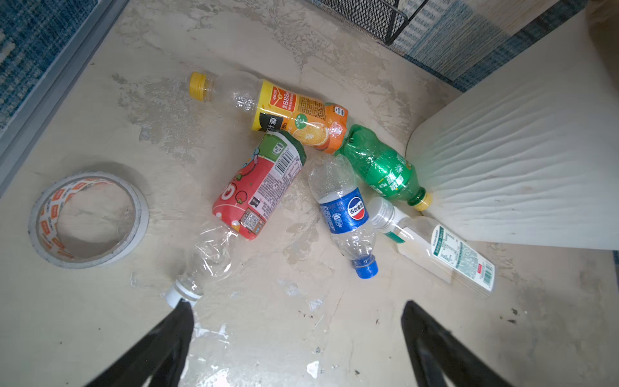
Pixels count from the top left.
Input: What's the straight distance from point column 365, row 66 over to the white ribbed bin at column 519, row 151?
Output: 0.275 m.
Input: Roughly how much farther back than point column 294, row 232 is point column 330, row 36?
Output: 0.097 m.
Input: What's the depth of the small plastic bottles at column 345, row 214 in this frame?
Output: 0.267 m.
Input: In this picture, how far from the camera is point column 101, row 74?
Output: 0.270 m.
